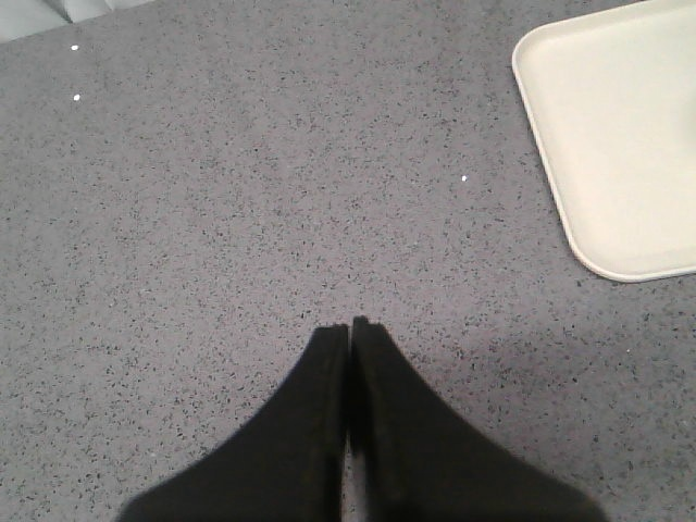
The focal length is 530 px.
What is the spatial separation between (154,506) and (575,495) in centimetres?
4.7

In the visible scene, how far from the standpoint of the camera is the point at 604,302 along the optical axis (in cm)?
33.1

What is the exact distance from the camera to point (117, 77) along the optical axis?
54.0cm

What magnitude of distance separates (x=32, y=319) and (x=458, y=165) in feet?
1.167

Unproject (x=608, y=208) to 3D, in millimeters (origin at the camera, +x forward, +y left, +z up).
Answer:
(356, -172, 19)

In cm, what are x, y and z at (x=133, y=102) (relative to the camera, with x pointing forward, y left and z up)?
(51.7, 20.8, 12.9)

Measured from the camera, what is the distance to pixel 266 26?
0.524 metres

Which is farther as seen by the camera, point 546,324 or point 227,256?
point 227,256

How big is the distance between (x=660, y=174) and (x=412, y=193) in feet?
0.542

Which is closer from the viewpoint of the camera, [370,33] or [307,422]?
[307,422]

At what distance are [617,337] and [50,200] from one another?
467 millimetres

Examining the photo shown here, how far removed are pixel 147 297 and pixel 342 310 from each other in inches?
6.14

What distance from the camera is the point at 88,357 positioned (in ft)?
1.312

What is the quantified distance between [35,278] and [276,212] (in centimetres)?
21.2

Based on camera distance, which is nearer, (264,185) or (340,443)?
(340,443)

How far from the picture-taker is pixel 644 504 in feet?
0.920

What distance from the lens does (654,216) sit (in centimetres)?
34.6

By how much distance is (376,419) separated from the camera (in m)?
0.081

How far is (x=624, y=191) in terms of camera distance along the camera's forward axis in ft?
1.176

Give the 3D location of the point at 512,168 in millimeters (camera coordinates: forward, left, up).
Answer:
(389, -119, 50)

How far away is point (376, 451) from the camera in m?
0.075

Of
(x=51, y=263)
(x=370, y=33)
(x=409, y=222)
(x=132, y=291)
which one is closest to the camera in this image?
(x=409, y=222)

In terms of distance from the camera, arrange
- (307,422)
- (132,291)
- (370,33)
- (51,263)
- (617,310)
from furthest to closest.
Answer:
(370,33)
(51,263)
(132,291)
(617,310)
(307,422)
